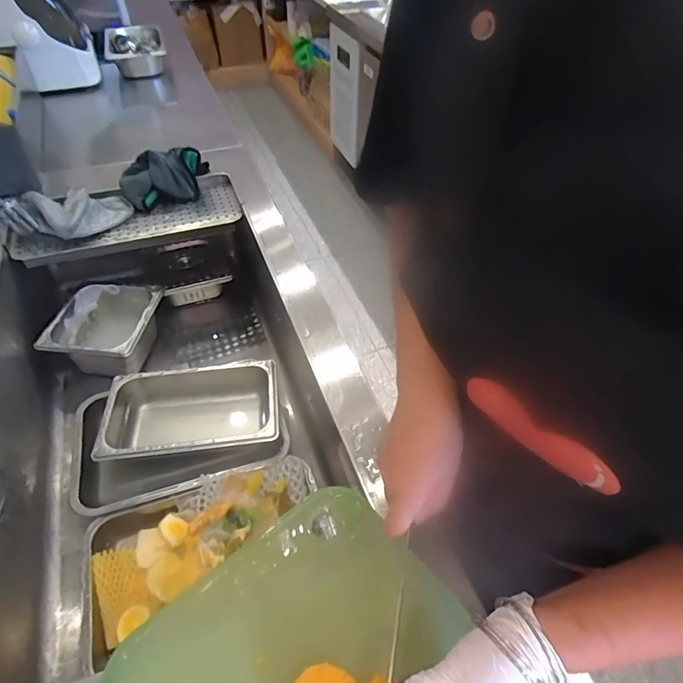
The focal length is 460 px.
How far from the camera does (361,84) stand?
2189 mm

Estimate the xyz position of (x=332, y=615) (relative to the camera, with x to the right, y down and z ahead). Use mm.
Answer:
(-8, 239, 403)

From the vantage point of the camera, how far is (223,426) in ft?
2.402

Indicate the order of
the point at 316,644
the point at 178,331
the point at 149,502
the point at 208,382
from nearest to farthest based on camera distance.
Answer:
1. the point at 316,644
2. the point at 149,502
3. the point at 208,382
4. the point at 178,331

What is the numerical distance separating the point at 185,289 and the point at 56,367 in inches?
10.08

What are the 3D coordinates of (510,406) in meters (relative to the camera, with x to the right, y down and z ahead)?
(0.100, 0.038, 0.273)

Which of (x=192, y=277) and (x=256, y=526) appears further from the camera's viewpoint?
(x=192, y=277)

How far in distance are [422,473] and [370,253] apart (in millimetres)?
1973

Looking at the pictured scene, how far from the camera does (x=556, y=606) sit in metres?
0.327

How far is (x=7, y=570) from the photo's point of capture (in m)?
0.659

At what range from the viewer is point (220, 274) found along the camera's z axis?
0.921 m

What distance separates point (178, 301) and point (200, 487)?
41.8 centimetres

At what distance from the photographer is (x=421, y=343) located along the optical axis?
0.371m

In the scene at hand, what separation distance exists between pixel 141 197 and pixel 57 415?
404mm

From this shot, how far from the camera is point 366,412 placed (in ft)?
1.824

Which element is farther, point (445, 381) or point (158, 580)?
point (158, 580)

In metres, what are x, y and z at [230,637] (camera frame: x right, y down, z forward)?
(-0.092, 0.244, 0.382)

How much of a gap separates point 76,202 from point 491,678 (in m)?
0.881

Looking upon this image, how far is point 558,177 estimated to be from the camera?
0.219 m

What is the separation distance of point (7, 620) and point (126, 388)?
0.347 metres

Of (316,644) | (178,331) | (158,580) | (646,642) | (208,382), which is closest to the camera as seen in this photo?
(646,642)

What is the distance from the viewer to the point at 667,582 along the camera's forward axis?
0.308m

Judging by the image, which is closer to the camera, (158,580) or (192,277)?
(158,580)
